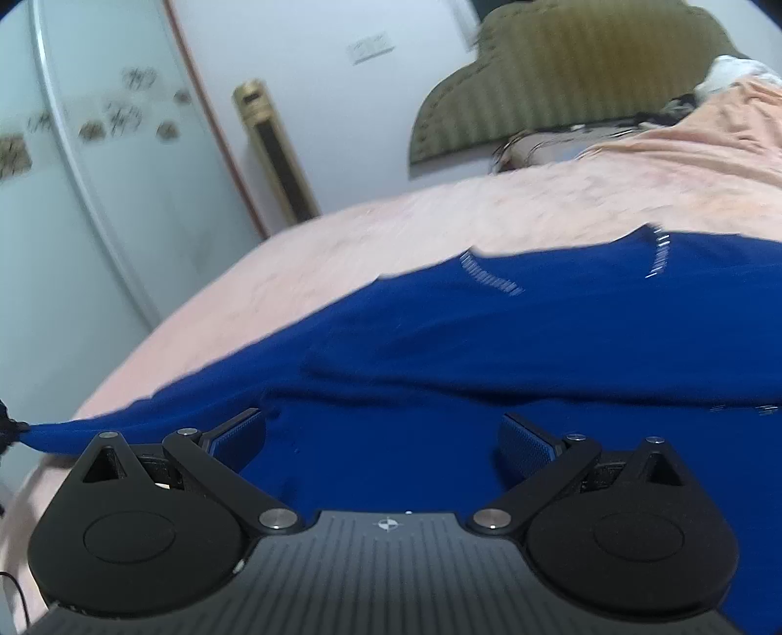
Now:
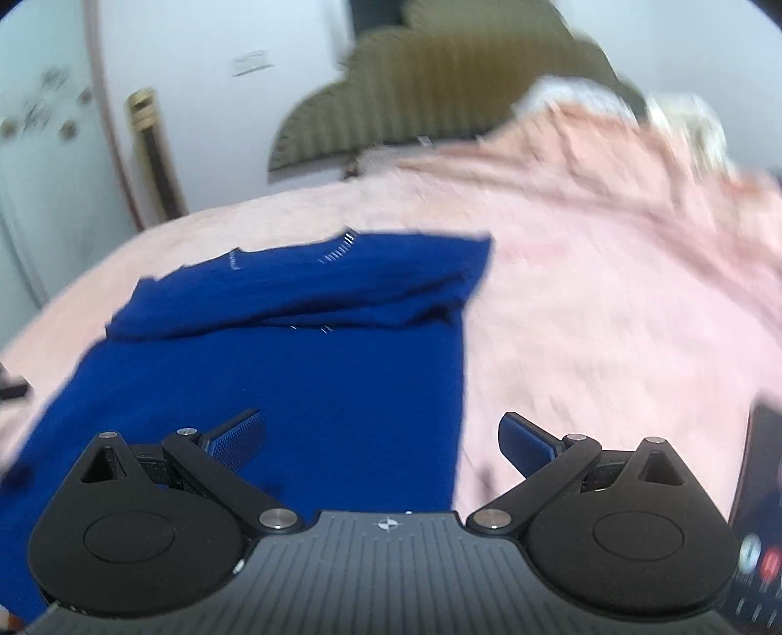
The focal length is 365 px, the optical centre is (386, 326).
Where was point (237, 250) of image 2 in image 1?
[470, 254]
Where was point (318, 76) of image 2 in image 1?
[449, 61]
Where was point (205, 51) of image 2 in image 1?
[314, 38]
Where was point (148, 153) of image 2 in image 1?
[266, 149]
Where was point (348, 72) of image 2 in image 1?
[485, 52]
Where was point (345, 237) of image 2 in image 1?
[658, 238]
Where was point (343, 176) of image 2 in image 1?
[499, 168]
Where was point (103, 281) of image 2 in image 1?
[235, 297]
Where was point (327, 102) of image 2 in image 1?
[467, 87]
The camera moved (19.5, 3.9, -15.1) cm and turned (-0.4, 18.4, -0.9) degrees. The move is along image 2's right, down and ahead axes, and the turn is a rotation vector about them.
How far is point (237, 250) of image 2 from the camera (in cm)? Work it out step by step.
In image 1: (470, 254)
Lens distortion: too large to triangulate
Depth by eye ≈ 50.2 cm
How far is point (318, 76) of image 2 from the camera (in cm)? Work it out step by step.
In image 1: (449, 61)
Lens distortion: too large to triangulate
Depth by eye ≈ 129.3 cm
